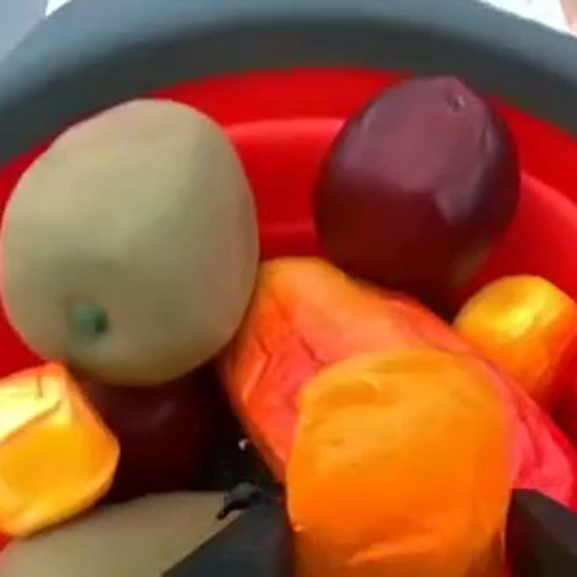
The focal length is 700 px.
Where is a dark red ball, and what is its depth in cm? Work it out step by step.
Location: (416, 181)
Edge pixels: (372, 280), (469, 87)
Size in pixels = √((469 − 372)² + (280 − 87)²) = 216 px
Real size ≈ 4.3 cm
Depth = focal length × real size ÷ size in pixels = 700 × 4.3 ÷ 216 = 13.9 cm
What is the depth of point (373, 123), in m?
0.143
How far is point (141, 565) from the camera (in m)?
0.116
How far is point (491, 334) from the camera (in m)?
0.150
